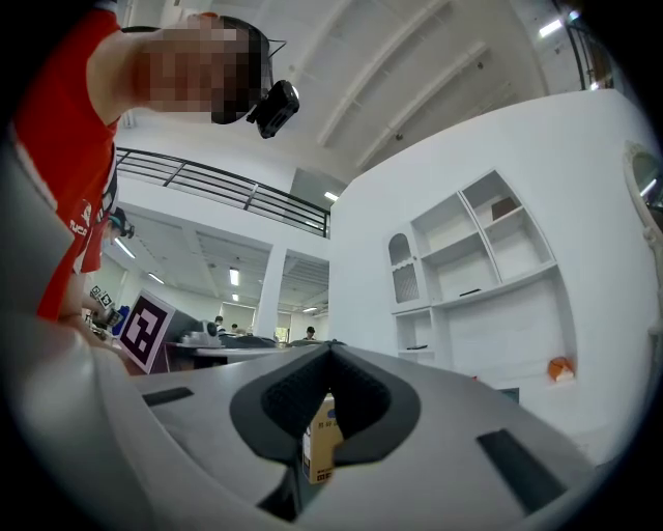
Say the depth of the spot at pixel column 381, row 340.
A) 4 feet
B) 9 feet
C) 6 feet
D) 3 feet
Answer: A
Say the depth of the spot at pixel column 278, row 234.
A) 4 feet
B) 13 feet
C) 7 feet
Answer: C
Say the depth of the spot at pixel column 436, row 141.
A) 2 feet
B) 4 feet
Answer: B
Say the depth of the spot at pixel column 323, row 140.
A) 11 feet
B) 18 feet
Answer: A
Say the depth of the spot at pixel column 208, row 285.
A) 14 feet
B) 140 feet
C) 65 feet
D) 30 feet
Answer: A
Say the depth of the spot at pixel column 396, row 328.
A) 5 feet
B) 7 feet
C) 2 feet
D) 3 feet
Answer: D
